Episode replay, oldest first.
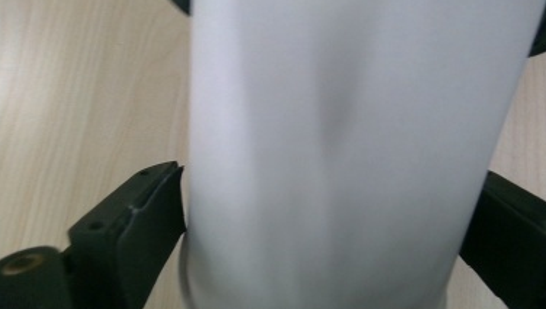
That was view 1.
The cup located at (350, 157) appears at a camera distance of 53 mm.
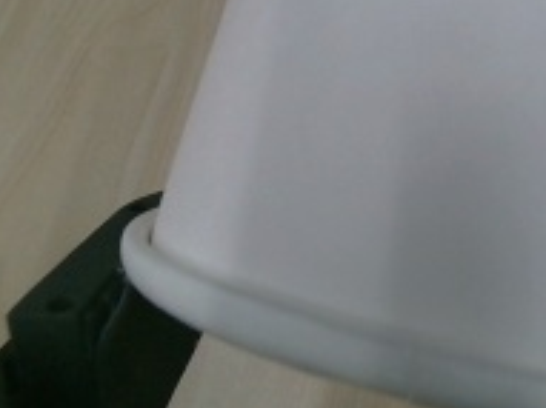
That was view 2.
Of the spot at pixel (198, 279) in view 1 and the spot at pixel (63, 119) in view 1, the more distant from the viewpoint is the spot at pixel (63, 119) in view 1.
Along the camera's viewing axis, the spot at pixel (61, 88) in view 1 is 224 mm out.
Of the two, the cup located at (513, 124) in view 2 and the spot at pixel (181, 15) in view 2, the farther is the spot at pixel (181, 15) in view 2.
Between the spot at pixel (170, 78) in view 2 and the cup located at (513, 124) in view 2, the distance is 180 mm.
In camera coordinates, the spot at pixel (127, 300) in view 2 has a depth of 76 mm.
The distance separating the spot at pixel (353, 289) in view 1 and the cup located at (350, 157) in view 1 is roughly 27 mm.
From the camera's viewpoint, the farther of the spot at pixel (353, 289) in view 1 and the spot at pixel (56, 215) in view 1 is the spot at pixel (56, 215) in view 1.
